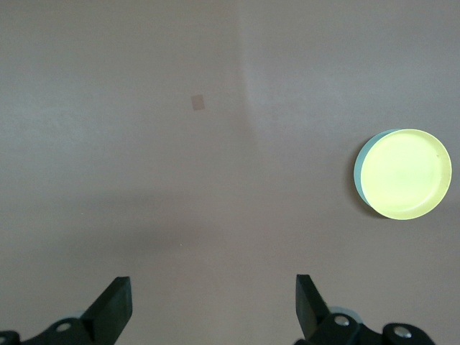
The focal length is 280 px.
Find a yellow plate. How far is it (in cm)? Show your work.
Pixel: (406, 170)
Edge pixels: (406, 129), (406, 218)
Span in pixels = 218 - 129 = 89 px
Real span ≈ 18.7 cm
Distance from the camera = focal length * real span / span in pixels = 280 * 18.7 / 89 = 58.8 cm
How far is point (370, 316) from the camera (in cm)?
63.0
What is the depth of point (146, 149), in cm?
57.9
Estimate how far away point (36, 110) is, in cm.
56.7
